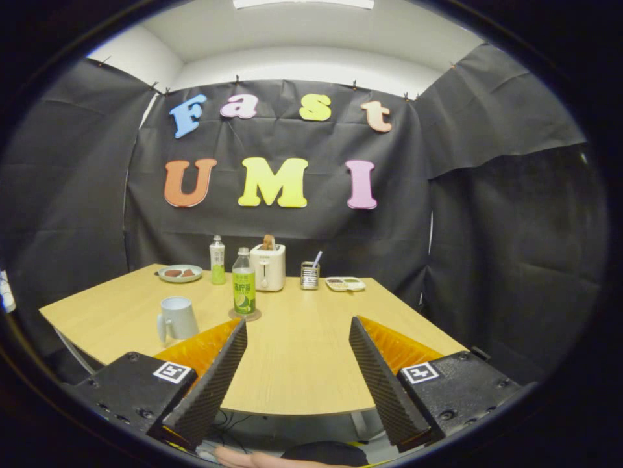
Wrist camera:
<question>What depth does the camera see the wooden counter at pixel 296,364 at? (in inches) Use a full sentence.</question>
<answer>The depth of the wooden counter at pixel 296,364 is 12.8 inches.</answer>
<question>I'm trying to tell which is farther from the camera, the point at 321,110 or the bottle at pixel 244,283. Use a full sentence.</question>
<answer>Comparing the bottle at pixel 244,283 and the point at 321,110, the more distant object is the point at 321,110.</answer>
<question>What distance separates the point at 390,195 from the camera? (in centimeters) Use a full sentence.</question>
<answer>The distance between the lens and the point at 390,195 is 109.5 centimeters.</answer>
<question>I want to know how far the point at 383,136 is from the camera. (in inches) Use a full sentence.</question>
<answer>From the viewpoint of this photo, the point at 383,136 is 42.1 inches away.</answer>
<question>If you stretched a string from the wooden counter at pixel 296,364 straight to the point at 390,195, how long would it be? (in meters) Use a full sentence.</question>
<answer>Going straight from the wooden counter at pixel 296,364 to the point at 390,195 covers 1.048 meters.</answer>
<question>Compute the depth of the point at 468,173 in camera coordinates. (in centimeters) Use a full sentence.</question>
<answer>Seen from the camera, the point at 468,173 lies at a depth of 75.0 centimeters.</answer>
